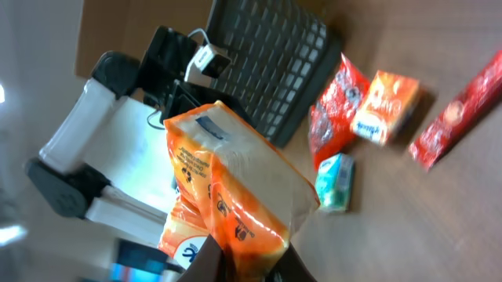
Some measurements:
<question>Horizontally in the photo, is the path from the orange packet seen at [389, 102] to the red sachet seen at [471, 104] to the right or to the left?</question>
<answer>Right</answer>
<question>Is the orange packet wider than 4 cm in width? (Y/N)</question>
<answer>Y</answer>
